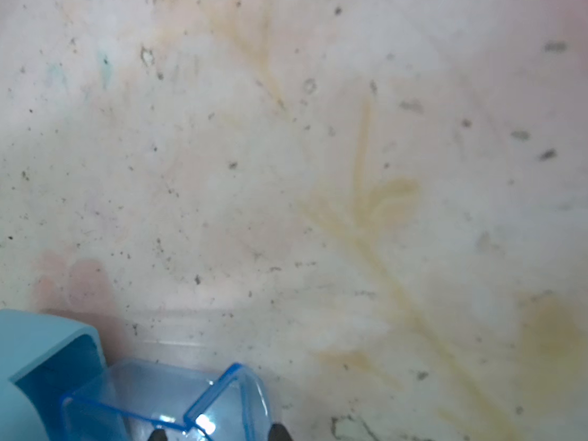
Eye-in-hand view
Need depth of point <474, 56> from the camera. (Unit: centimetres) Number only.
8.3

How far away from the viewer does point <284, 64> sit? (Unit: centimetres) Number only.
9.0

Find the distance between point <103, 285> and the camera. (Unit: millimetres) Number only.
113

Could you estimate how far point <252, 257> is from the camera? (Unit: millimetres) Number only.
99

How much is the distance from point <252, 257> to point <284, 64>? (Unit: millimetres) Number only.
46

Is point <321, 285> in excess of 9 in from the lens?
no

